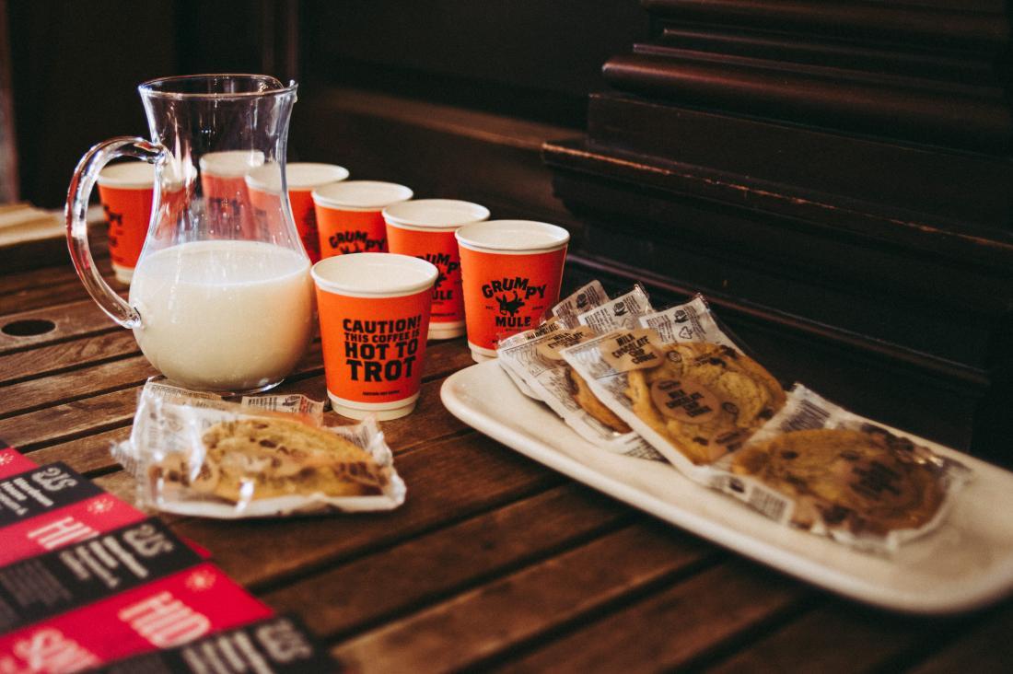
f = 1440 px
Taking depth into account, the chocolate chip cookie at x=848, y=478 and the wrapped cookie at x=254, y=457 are 31.0 centimetres apart.
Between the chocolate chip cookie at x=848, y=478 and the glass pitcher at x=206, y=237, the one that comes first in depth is the chocolate chip cookie.
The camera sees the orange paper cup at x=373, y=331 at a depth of 85.8 centimetres.
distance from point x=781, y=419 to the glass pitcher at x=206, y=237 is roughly 36.8 centimetres
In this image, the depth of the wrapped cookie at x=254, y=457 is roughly 76.3 centimetres.
